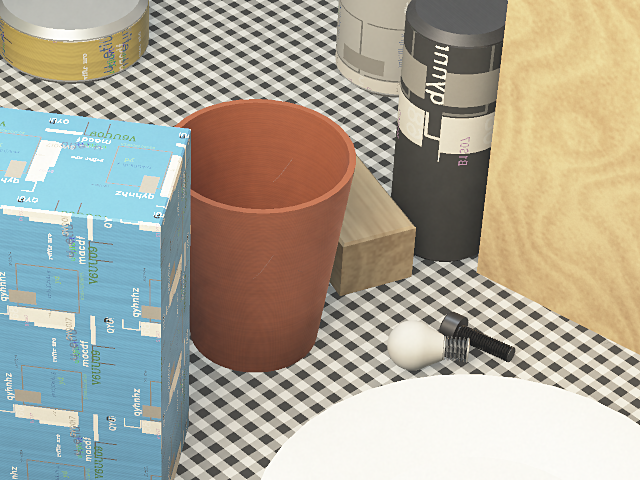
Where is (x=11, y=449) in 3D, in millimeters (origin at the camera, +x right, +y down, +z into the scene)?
(-129, 88, 891)

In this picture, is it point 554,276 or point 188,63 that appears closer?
point 554,276

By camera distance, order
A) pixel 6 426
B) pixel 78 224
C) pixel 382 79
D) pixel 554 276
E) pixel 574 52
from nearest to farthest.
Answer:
pixel 78 224 < pixel 6 426 < pixel 574 52 < pixel 554 276 < pixel 382 79

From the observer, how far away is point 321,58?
1198mm

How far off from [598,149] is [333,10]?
0.312 meters

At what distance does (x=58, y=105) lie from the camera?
115.1cm

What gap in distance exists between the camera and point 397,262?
40.83 inches

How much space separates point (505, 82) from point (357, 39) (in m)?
0.187

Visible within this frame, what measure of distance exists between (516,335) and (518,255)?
4.0cm

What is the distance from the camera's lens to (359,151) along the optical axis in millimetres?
1130

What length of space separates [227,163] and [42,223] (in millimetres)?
193

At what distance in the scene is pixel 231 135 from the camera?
0.986 metres

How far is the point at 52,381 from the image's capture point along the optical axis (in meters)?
0.864

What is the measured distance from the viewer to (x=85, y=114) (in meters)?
1.146

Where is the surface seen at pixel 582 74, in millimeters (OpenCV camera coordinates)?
(117, -74, 950)

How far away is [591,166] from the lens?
97.3 centimetres
